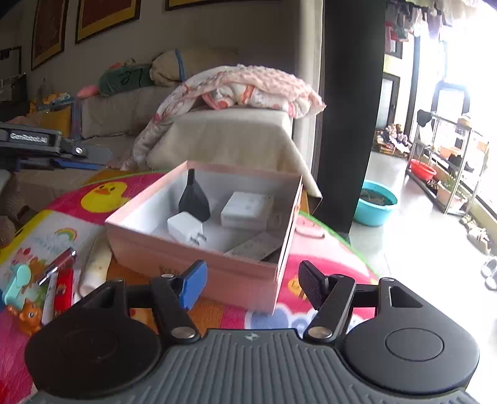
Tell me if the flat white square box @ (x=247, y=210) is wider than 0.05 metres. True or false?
True.
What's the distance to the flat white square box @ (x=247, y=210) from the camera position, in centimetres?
32.8
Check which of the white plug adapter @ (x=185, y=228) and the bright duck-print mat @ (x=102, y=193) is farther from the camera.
bright duck-print mat
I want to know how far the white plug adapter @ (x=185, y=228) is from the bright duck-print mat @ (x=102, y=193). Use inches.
10.1
